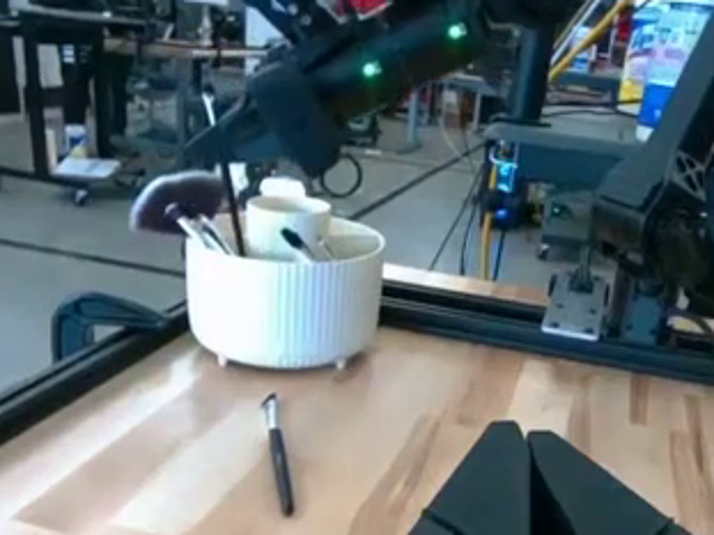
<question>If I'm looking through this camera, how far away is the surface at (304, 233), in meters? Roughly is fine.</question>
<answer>0.54 meters</answer>
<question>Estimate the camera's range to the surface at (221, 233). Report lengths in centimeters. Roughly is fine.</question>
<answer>57 centimeters</answer>
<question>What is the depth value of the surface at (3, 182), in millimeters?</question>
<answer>4475 millimeters</answer>
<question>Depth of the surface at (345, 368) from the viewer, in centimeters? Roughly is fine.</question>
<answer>57 centimeters</answer>
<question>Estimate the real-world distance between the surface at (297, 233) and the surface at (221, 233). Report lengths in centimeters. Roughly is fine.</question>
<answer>7 centimeters</answer>
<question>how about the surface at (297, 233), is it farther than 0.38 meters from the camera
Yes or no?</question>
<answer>Yes</answer>
